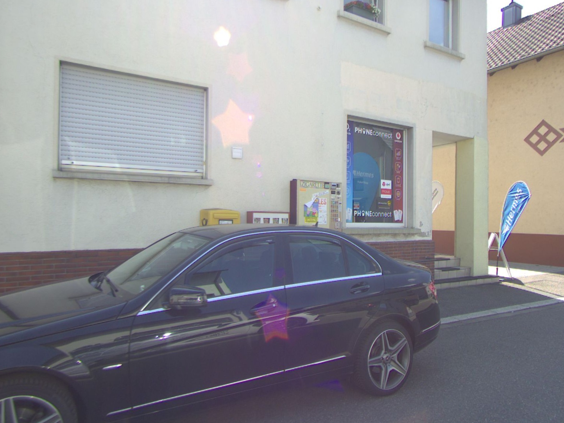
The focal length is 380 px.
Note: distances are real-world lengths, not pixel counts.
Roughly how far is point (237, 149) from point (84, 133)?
2.16 meters

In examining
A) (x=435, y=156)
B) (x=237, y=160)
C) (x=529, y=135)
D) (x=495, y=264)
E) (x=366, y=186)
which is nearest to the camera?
(x=237, y=160)

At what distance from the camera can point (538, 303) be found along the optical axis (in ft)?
23.5

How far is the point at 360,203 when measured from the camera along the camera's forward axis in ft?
26.5

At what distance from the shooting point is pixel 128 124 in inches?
207

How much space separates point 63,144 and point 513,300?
7.84 m

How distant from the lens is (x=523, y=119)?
13044mm

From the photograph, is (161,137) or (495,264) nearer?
(161,137)

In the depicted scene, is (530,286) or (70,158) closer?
(70,158)

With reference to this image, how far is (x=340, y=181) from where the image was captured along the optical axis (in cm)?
709

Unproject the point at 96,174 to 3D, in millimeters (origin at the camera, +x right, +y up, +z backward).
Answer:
(-2393, 462, -4880)

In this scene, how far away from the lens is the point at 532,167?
42.0 ft

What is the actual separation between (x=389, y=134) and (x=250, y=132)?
3.41m

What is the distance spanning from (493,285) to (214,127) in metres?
6.58

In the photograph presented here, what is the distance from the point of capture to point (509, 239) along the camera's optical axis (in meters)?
13.4

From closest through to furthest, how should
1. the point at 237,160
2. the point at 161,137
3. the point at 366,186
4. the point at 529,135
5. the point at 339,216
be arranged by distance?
the point at 161,137
the point at 237,160
the point at 339,216
the point at 366,186
the point at 529,135

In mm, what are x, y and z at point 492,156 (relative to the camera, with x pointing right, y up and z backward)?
(7409, 1851, -13895)

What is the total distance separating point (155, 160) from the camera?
5456 mm

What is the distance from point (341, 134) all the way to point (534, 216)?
9137 mm

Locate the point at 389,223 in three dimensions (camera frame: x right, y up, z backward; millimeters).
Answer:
(2208, -238, -8058)

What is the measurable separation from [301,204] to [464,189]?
5007 millimetres

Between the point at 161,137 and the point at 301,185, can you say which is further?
the point at 301,185

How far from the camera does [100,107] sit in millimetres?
5056
